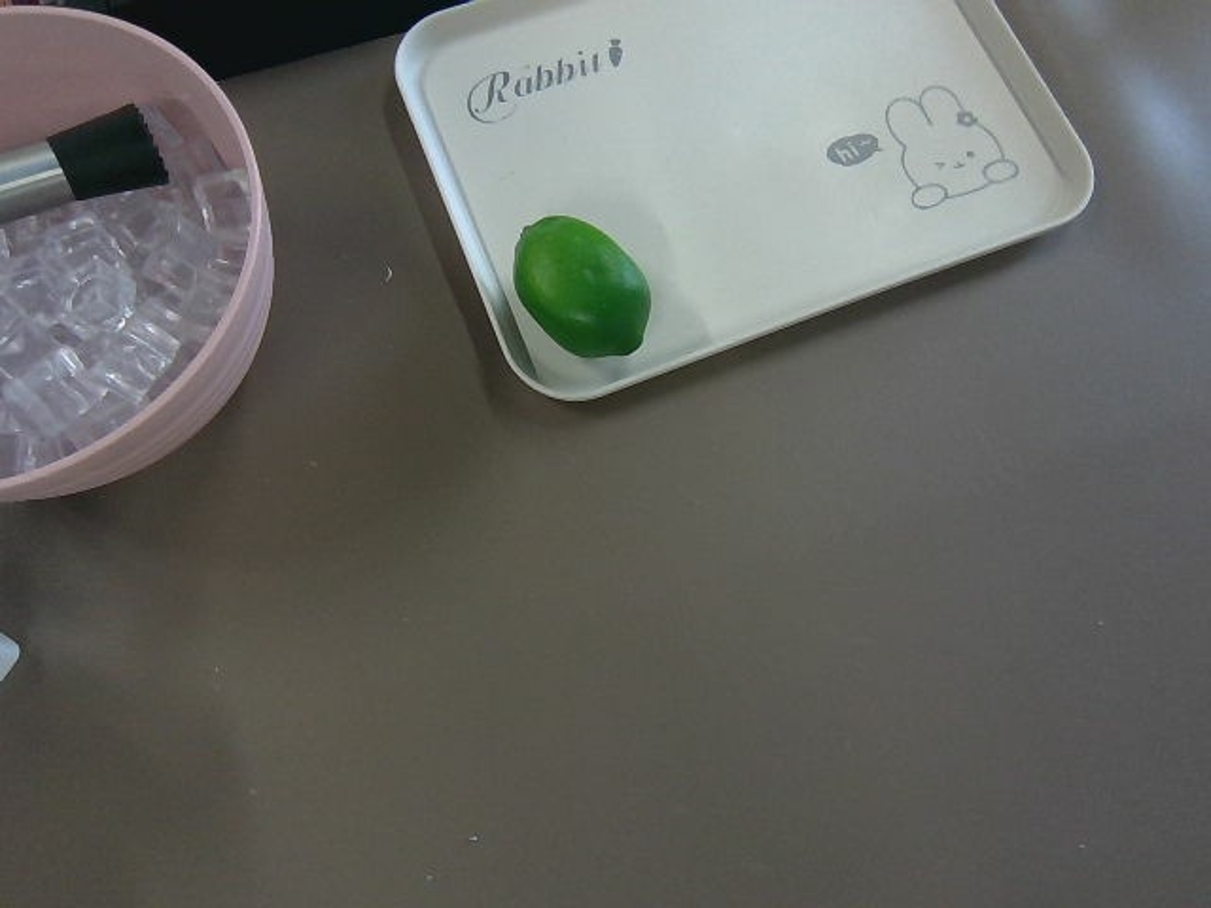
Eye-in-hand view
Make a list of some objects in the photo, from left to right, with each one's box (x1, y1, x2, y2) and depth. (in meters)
pink bucket: [0, 8, 272, 501], 0.347 m
black and silver muddler: [0, 104, 168, 223], 0.334 m
white rectangular tray: [395, 0, 1094, 399], 0.435 m
green lime: [513, 216, 651, 358], 0.367 m

